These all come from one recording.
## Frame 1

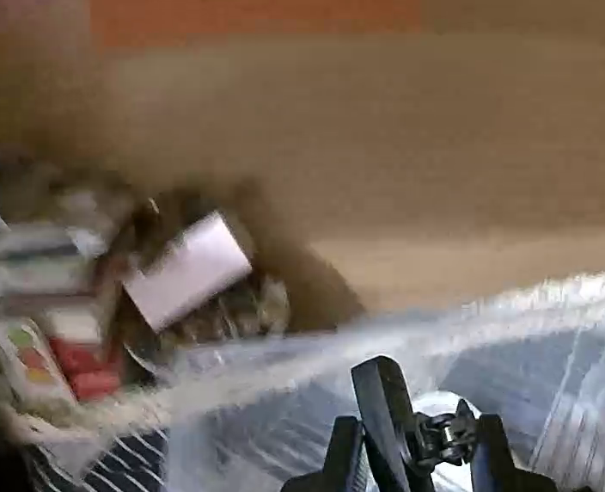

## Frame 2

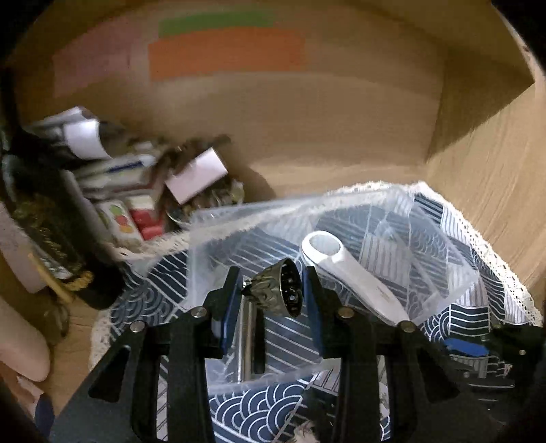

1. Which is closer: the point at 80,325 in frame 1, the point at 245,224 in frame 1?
The nearer one is the point at 80,325 in frame 1.
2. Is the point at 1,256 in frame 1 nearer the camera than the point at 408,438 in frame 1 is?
no
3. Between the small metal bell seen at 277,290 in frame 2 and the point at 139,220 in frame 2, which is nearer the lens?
The closer one is the small metal bell seen at 277,290 in frame 2.
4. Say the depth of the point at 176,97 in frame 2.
Somewhere near 22.3 cm.
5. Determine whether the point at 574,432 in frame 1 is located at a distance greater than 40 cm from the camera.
no
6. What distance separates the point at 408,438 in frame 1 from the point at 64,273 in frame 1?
Somewhere around 19.5 cm.
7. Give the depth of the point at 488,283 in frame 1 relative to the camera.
That's 41.1 cm.
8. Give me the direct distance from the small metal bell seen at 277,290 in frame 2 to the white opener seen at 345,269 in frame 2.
approx 10.9 cm
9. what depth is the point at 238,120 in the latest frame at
About 26.8 cm.
